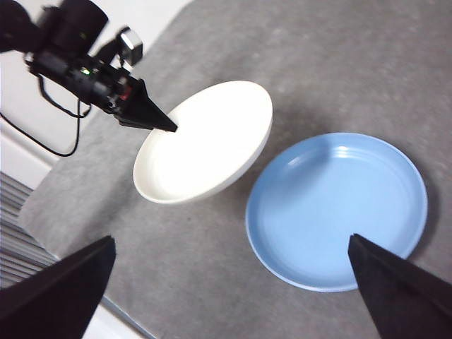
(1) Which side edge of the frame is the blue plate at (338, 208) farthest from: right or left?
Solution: left
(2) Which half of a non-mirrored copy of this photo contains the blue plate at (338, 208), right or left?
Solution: right
